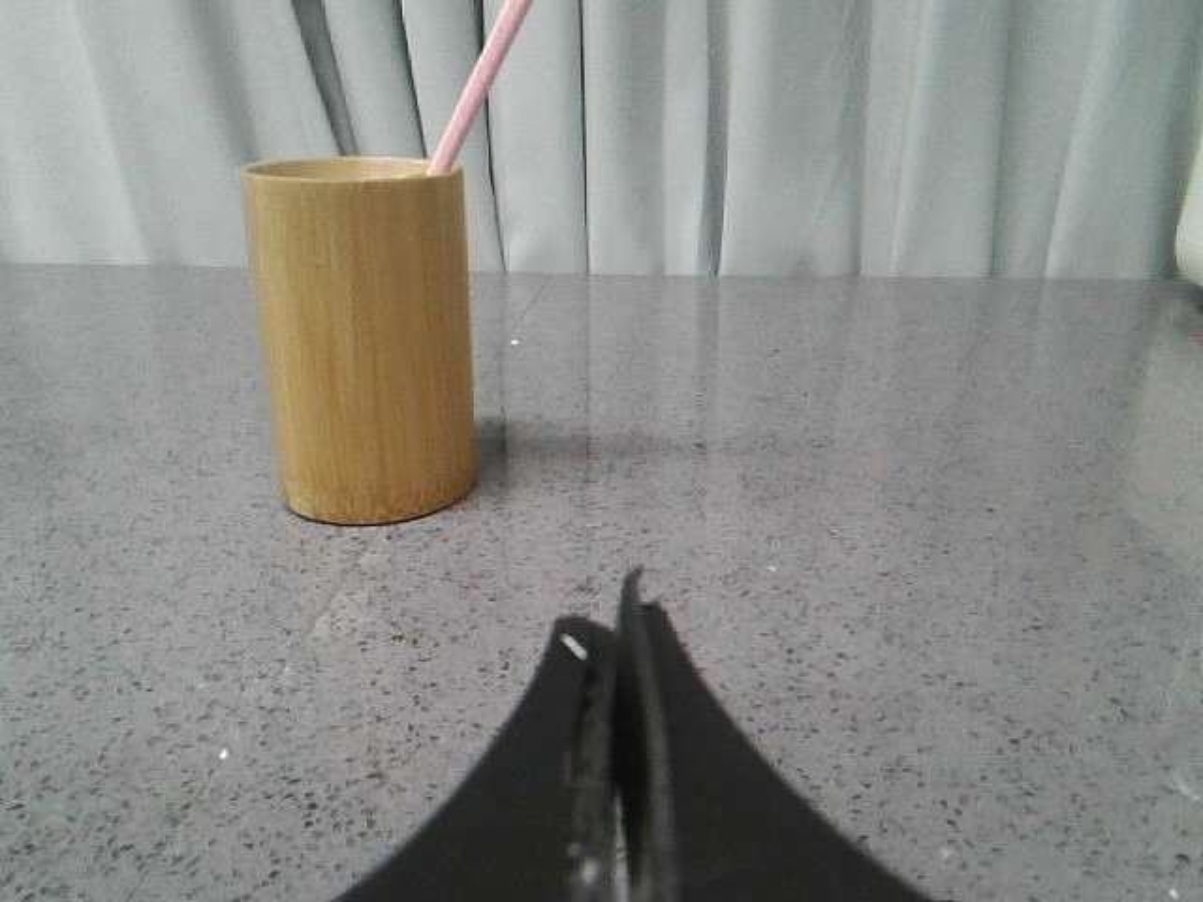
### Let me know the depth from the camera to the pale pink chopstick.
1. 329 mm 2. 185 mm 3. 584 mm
1

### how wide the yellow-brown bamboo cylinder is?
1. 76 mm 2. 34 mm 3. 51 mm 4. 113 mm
1

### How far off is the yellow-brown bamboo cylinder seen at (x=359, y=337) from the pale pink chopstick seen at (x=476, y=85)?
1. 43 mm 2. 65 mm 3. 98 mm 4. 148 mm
3

